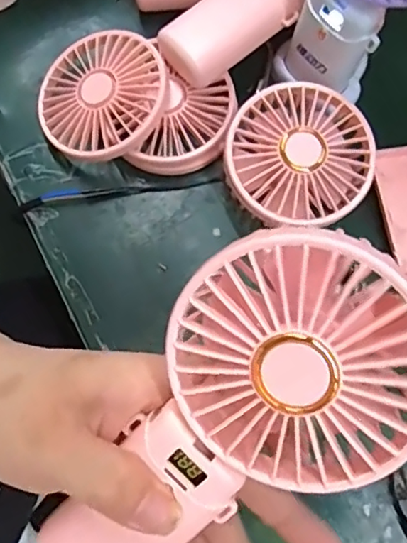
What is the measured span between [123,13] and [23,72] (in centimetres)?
8.5

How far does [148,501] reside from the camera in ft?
0.683

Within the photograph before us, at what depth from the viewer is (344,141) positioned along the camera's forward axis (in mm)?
338

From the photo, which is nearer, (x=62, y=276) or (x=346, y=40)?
(x=346, y=40)

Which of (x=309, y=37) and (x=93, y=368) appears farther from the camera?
(x=309, y=37)

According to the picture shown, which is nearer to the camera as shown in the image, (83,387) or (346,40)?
(83,387)

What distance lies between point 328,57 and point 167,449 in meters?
0.241

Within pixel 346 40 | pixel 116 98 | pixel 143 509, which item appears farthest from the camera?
pixel 116 98

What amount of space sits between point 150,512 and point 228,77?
0.262 m

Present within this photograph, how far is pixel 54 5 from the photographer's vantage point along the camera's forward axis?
0.398 metres

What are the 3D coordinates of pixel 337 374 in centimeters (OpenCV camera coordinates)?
(4.2, 3.2, 18.2)

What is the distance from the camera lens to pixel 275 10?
0.337 metres

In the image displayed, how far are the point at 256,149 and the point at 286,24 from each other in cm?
8.4

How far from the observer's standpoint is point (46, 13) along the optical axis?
39.9cm

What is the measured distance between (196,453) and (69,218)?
19.8 centimetres

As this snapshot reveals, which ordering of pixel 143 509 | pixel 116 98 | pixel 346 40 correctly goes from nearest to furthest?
pixel 143 509 → pixel 346 40 → pixel 116 98

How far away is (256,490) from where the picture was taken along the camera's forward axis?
0.755ft

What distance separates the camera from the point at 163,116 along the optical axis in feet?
1.145

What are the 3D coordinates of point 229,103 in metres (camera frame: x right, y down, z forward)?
(0.017, -0.110, 0.363)

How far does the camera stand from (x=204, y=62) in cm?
34.1

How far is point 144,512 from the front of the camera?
0.208 metres

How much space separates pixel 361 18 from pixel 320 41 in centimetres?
3.2

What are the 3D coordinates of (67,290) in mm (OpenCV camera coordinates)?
(-86, 11, 354)
